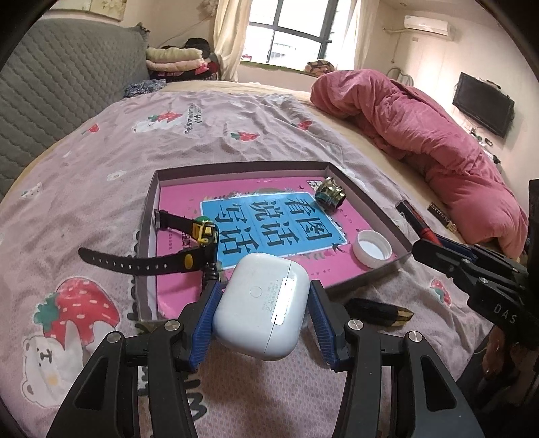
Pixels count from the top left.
The white earbud case located at (261, 303) has a width of four centimetres.
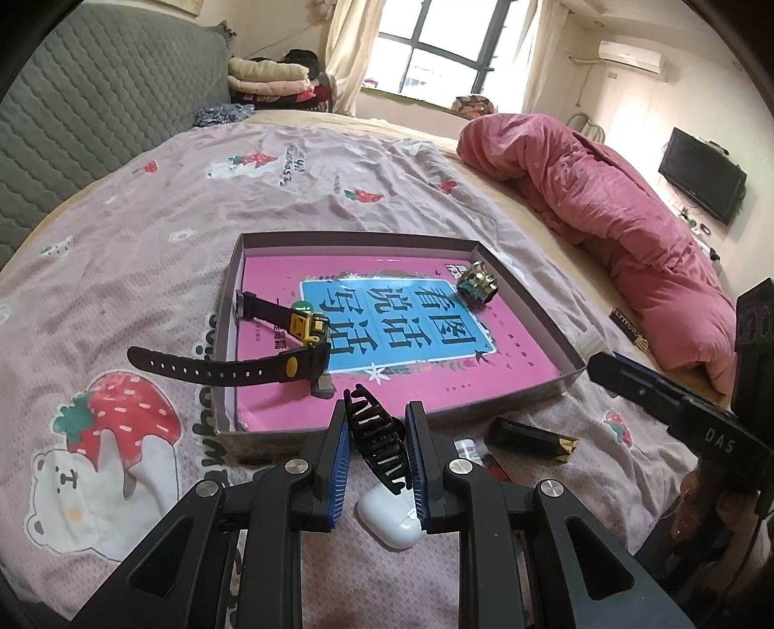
The small metallic jar located at (477, 283) has a width of four centimetres.
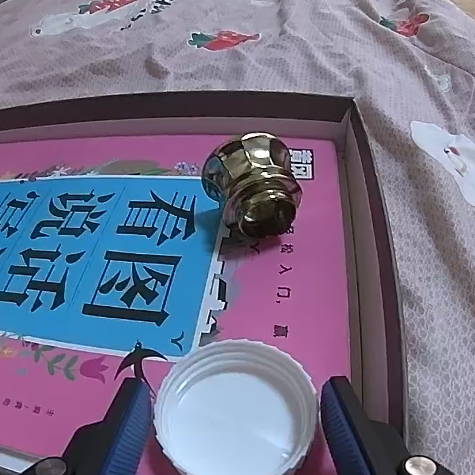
The brass knob located at (253, 188) has a width of four centimetres.
